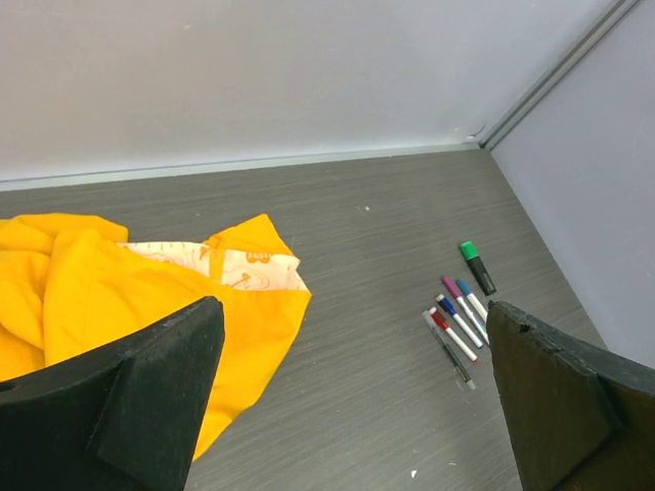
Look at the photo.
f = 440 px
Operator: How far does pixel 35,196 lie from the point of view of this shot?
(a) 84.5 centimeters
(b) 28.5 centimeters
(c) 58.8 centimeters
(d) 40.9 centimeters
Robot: (c)
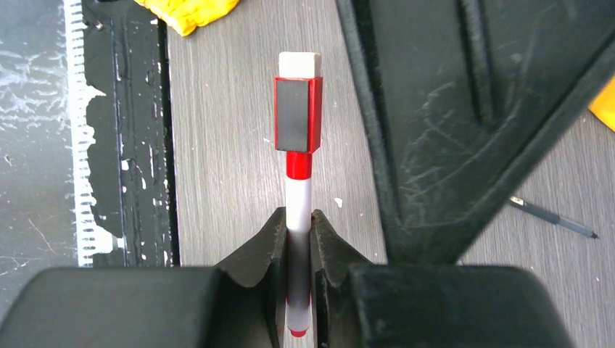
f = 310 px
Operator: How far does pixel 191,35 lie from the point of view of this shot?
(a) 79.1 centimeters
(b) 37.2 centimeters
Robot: (b)
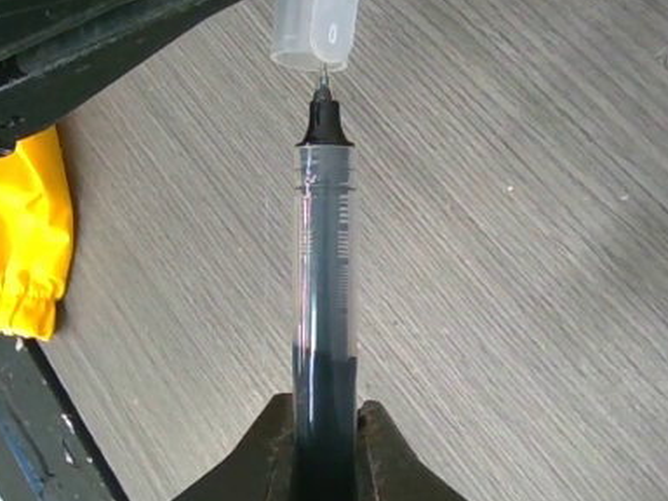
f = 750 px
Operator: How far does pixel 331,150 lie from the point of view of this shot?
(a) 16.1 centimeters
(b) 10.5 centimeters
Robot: (b)
